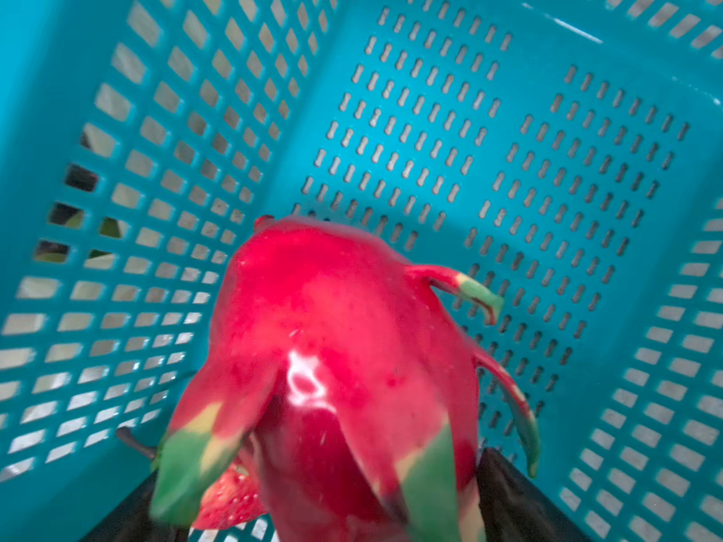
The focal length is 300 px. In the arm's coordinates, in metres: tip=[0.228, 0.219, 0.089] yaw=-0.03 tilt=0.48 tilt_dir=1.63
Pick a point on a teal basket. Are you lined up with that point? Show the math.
Teal basket: pixel (554, 143)
Spot straight below the gripper: (352, 378)
Error right in the image ≈ 0.106 m
Error up in the image ≈ 0.120 m
Image right, in the arm's axes = (cos(yaw), sin(yaw)) = (cos(-0.03), sin(-0.03)) = (1.000, -0.030)
Image up, in the arm's axes = (-sin(yaw), cos(yaw)) = (0.030, 1.000)
Move = error right × image right + error up × image up = 0.106 × (1.000, -0.030) + 0.120 × (0.030, 1.000) = (0.110, 0.117) m
Goal = tip + move = (0.228, 0.219) + (0.110, 0.117) = (0.338, 0.336) m
Length of the move = √(0.110² + 0.117²) = 0.161 m
Lined up (within 0.02 m)? 0.161 ≥ 0.02, so no
